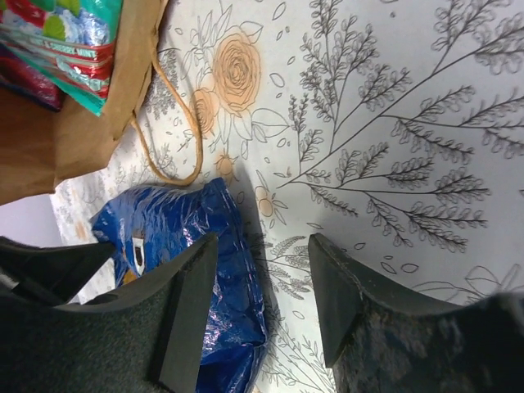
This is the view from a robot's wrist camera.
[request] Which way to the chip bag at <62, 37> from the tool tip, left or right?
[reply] left
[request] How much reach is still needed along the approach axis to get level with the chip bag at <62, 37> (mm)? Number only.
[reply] 175
